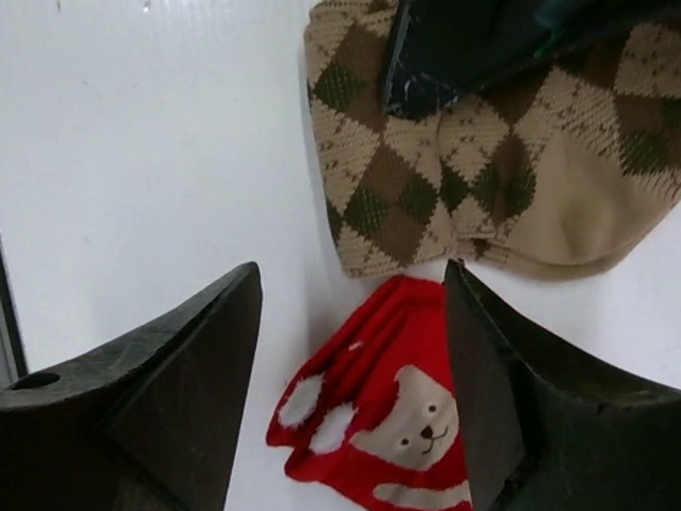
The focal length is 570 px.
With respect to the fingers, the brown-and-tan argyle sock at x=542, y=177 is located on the right.
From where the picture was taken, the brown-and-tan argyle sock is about 18.6 centimetres away.
